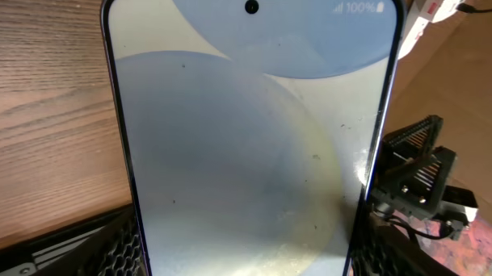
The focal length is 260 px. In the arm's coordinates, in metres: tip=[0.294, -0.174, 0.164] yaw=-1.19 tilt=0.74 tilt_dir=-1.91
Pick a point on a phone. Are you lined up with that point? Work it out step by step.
Phone: at (251, 66)
Where the gripper would land if it went straight down: (234, 224)
Gap right in the image ≈ 0.019 m
Gap up in the image ≈ 0.050 m
Image right, in the arm's axes = (cos(yaw), sin(yaw)) = (cos(-1.19), sin(-1.19)) = (0.372, -0.928)
Image up, in the arm's axes = (-sin(yaw), cos(yaw)) = (0.928, 0.372)
Move = gap right * image right + gap up * image up = 0.019 * (0.372, -0.928) + 0.050 * (0.928, 0.372) = (0.053, 0.001) m
Target = tip + move = (0.294, -0.174) + (0.053, 0.001) = (0.347, -0.173) m
Length of the move = sqrt(0.053^2 + 0.001^2) = 0.053 m
Lined up (within 0.02 m)? 0.053 >= 0.02, so no
